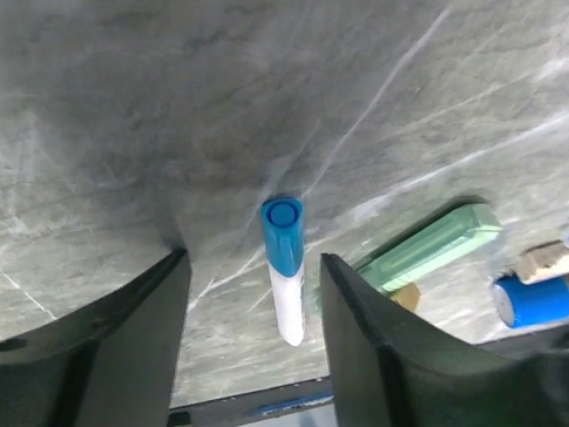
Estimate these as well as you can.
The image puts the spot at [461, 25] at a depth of 9.5 cm.
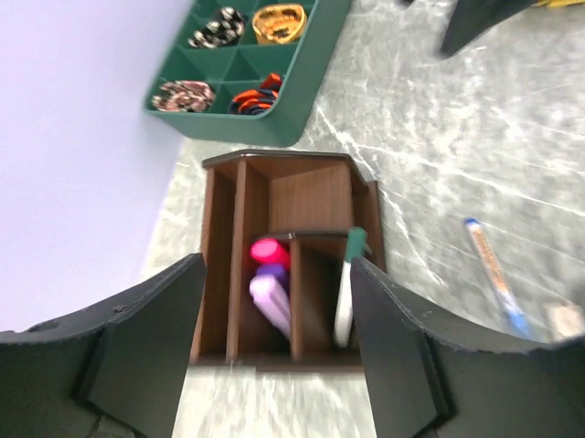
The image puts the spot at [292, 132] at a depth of 45.6 cm.
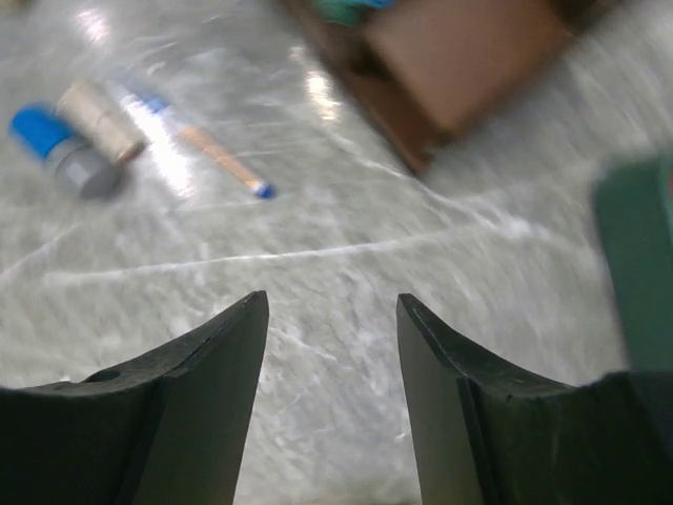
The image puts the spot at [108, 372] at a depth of 7.8 cm.
